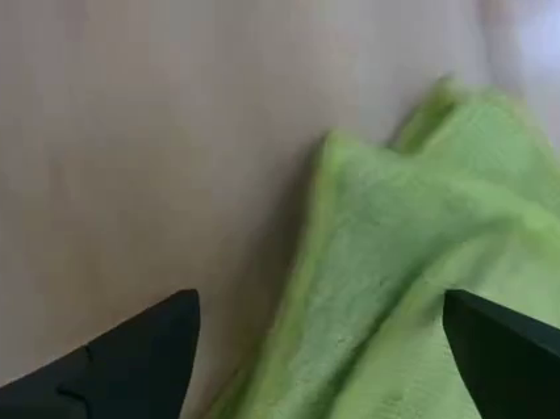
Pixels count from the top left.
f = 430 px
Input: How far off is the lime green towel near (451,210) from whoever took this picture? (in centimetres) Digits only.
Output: 11.4
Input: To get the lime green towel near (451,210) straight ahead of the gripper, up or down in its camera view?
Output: up
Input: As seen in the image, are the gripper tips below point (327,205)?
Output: yes
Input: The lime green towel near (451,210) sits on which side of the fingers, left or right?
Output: right
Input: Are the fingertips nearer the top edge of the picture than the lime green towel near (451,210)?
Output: no
